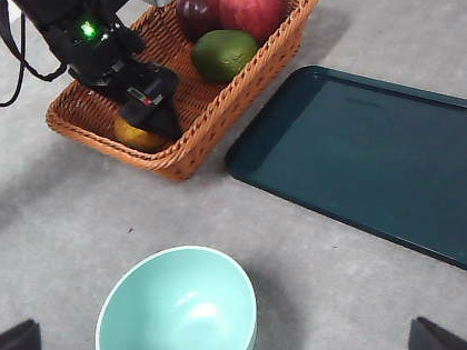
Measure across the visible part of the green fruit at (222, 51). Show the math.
Physical size ≈ 6.2 cm
Edges: (201, 73), (243, 31)
Apparent size = sqrt((243 - 201)^2 + (73 - 31)^2) = 59 px
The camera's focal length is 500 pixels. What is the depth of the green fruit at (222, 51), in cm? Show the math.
Distance = focal length * physical size / apparent size = 500 * 6.2 / 59 = 52.5 cm
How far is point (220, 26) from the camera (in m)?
0.563
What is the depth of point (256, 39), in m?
0.537
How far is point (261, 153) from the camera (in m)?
0.494
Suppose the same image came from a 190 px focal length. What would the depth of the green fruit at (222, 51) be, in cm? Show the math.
Distance = focal length * physical size / apparent size = 190 * 6.2 / 59 = 20.0 cm
